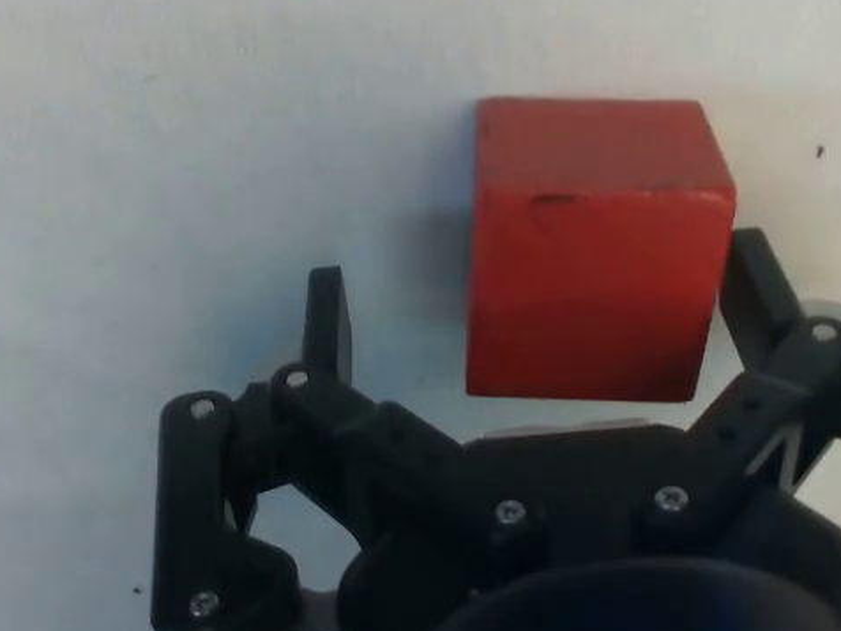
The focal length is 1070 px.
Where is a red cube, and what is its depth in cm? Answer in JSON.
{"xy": [603, 197], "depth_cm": 19.9}
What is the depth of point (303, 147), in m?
0.251
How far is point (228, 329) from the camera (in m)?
0.282
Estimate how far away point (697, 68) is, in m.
0.235
